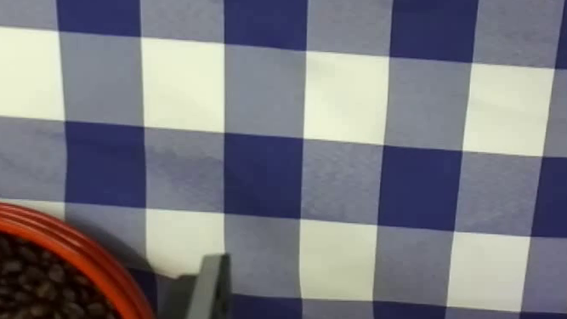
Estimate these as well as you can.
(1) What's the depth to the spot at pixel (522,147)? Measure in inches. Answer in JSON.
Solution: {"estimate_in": 12.6}
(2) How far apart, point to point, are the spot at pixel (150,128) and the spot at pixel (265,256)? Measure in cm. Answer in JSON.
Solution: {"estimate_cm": 9.1}
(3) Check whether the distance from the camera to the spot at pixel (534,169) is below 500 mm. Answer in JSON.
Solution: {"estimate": true}
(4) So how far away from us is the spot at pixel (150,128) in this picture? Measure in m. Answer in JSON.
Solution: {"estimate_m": 0.322}
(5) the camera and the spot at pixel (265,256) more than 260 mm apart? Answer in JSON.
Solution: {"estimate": true}
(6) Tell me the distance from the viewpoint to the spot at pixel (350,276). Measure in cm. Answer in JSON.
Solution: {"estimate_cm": 33.6}
